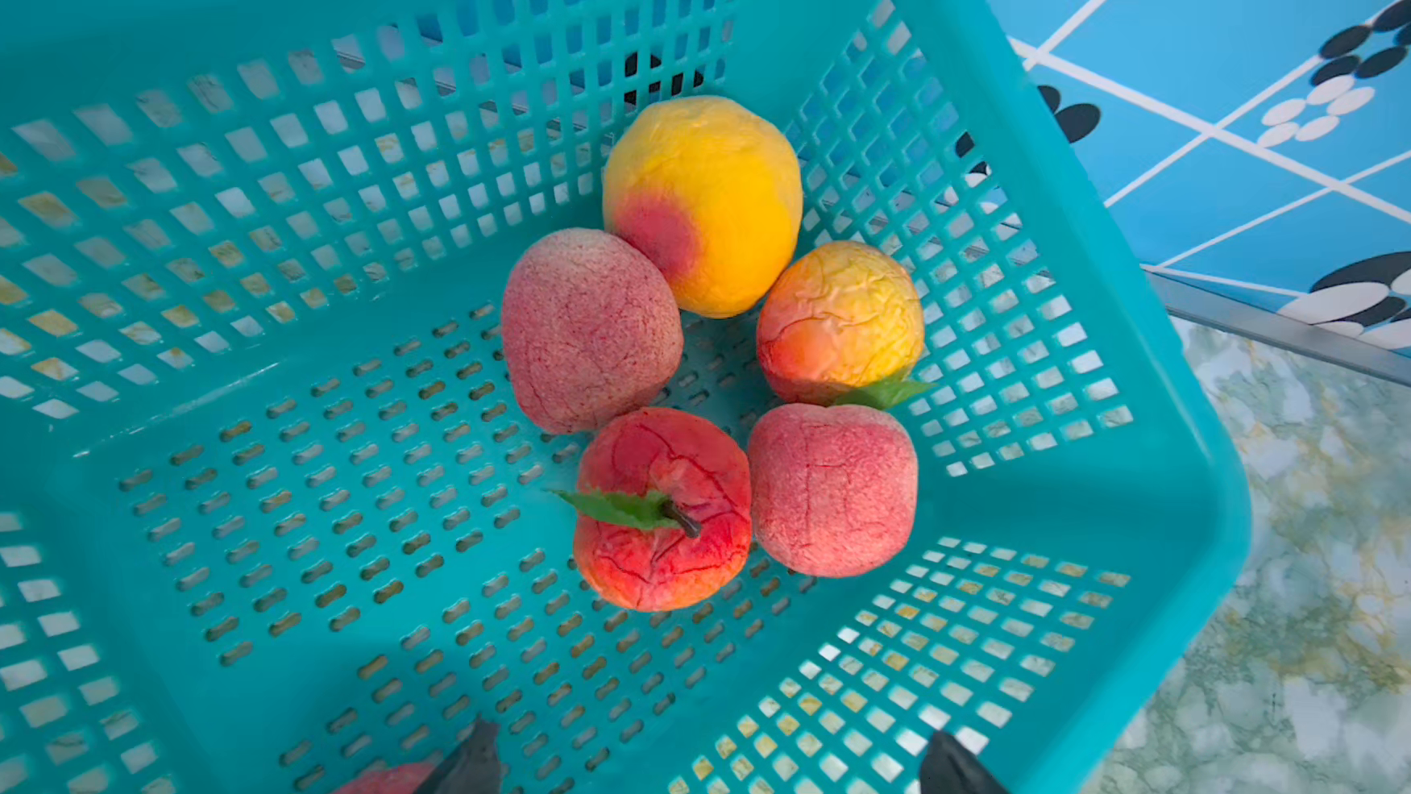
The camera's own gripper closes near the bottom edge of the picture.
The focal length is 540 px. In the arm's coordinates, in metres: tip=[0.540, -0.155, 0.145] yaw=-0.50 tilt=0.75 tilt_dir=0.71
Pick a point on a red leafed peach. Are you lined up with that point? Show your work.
Red leafed peach: at (658, 510)
Where the gripper would land if it went straight down: (601, 665)
Offset right in the image: about 0.009 m
Offset up in the image: about 0.050 m
Image right, in the arm's axes = (cos(yaw), sin(yaw)) = (cos(-0.50), sin(-0.50)) = (0.878, -0.479)
Image up, in the arm's axes = (-sin(yaw), cos(yaw)) = (0.479, 0.878)
Move = offset right * image right + offset up * image up = 0.009 * (0.878, -0.479) + 0.050 * (0.479, 0.878) = (0.032, 0.040) m
Target = tip + move = (0.540, -0.155) + (0.032, 0.040) = (0.572, -0.115) m
Distance to move = sqrt(0.032^2 + 0.040^2) = 0.051 m
Lined up (within 0.02 m)? 0.051 >= 0.02, so no
